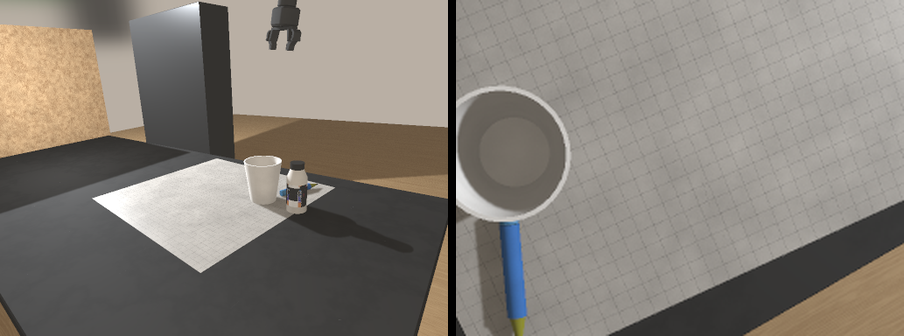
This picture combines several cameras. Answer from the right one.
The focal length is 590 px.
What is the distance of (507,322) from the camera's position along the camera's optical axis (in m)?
0.475

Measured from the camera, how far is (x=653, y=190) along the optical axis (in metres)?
0.494

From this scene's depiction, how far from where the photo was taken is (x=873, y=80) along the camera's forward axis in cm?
52.6

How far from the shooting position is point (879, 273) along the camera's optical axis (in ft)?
3.966

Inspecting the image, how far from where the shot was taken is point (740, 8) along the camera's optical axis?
0.501 meters

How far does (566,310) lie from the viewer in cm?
48.4

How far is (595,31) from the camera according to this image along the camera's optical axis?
479mm

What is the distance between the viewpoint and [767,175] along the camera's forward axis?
1.679 ft

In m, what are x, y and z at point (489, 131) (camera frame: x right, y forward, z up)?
(-0.151, 0.462, 0.029)

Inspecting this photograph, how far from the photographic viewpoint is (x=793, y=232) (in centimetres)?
51.9
